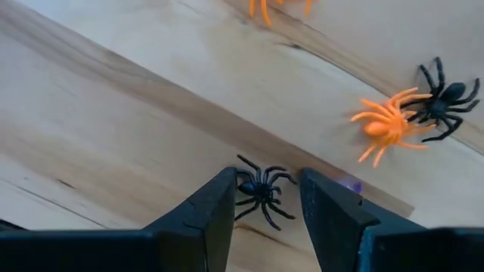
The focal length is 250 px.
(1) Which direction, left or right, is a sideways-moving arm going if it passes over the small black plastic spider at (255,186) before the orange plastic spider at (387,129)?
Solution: right
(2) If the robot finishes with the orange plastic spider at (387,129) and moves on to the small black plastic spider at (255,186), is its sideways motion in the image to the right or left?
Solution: left
